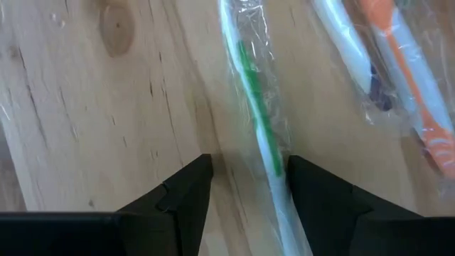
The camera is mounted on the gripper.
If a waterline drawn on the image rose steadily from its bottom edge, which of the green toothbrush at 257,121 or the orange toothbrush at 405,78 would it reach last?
the orange toothbrush

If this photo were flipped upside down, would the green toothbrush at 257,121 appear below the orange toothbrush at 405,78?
no

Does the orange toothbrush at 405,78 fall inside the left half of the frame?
no

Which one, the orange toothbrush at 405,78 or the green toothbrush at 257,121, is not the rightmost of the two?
the green toothbrush

